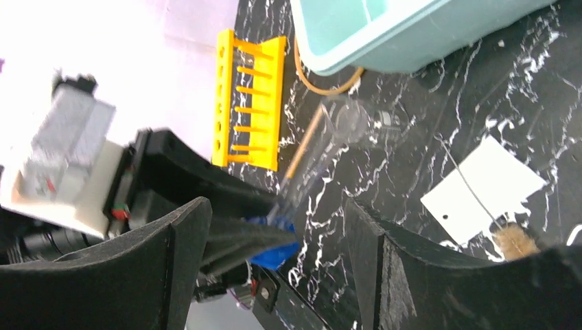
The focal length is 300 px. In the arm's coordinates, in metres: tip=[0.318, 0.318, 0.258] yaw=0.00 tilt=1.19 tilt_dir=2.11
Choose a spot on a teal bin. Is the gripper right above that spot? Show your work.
Teal bin: pixel (386, 36)
Spot straight below the gripper: (466, 191)
Gap right in the image ≈ 0.005 m (as if seen from straight overhead; perspective puts the point's pixel left of the landing spot)
Gap up in the image ≈ 0.114 m
Image right, in the arm's axes = (cos(yaw), sin(yaw)) = (cos(0.00), sin(0.00)) = (1.000, 0.000)
Image up, in the arm's axes = (-sin(yaw), cos(yaw)) = (0.000, 1.000)
Move = gap right * image right + gap up * image up = 0.005 * (1.000, 0.000) + 0.114 * (0.000, 1.000) = (0.005, 0.114) m
Target = tip + move = (0.318, 0.318) + (0.005, 0.114) = (0.323, 0.432) m
Distance to move = sqrt(0.005^2 + 0.114^2) = 0.114 m
Lined up (within 0.02 m)? 0.114 >= 0.02, so no
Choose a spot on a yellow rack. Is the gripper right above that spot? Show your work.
Yellow rack: pixel (268, 51)
Spot straight below the gripper: (466, 191)
Gap right in the image ≈ -0.312 m
Gap up in the image ≈ 0.246 m
Image right, in the arm's axes = (cos(yaw), sin(yaw)) = (cos(0.00), sin(0.00)) = (1.000, 0.000)
Image up, in the arm's axes = (-sin(yaw), cos(yaw)) = (0.000, 1.000)
Move = gap right * image right + gap up * image up = -0.312 * (1.000, 0.000) + 0.246 * (0.000, 1.000) = (-0.312, 0.246) m
Target = tip + move = (0.318, 0.318) + (-0.312, 0.246) = (0.006, 0.564) m
Distance to move = sqrt((-0.312)^2 + 0.246^2) = 0.397 m
Lined up (within 0.02 m)? 0.397 >= 0.02, so no
